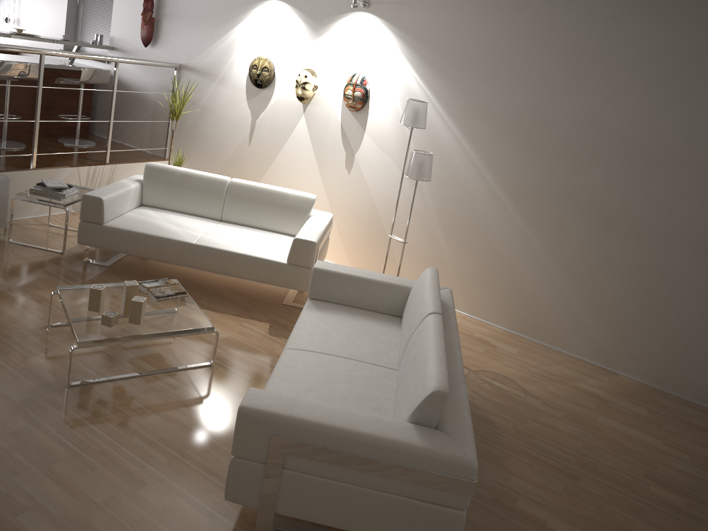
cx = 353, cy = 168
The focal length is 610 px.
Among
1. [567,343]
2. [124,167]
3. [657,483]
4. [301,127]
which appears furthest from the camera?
[124,167]

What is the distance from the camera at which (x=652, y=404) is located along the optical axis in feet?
13.3

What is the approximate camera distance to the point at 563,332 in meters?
4.60

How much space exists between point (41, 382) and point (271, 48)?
3626 millimetres

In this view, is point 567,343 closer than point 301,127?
Yes

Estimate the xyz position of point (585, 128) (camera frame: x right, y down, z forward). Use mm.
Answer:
(1693, -290, 4420)

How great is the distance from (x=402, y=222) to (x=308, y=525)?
2.99 m

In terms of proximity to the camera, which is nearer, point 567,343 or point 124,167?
point 567,343

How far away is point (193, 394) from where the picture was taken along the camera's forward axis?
10.6ft

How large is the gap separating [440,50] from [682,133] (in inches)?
74.5

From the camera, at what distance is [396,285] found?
3.75 metres

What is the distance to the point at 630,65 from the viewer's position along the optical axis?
167 inches

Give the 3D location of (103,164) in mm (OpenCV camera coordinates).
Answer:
(-2455, -43, 5930)

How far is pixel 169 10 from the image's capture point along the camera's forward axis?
6.49 m

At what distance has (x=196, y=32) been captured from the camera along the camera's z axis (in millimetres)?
6309

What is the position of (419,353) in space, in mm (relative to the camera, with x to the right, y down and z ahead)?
(290, 822, 2690)

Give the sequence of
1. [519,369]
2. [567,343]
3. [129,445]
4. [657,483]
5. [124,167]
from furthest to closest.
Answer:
1. [124,167]
2. [567,343]
3. [519,369]
4. [657,483]
5. [129,445]

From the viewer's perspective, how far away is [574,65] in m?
4.43

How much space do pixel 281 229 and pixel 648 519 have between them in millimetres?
3093

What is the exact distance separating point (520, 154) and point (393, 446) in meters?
2.96

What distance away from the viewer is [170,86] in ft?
21.5

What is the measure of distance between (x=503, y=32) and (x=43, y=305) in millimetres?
3781

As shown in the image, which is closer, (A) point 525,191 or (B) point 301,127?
(A) point 525,191
